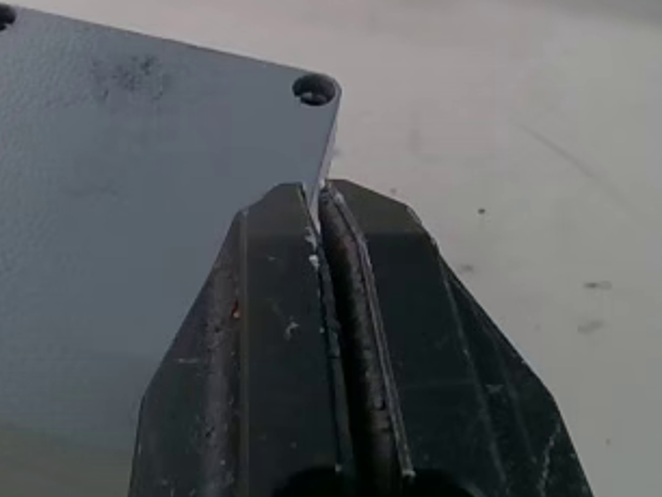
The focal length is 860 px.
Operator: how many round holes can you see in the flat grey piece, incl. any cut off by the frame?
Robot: Two
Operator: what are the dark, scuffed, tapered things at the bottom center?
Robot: The gripper's jaws
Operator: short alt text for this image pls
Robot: Dark gripper jaws near the corner of a grey panel
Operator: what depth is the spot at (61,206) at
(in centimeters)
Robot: Approx. 13.0 cm
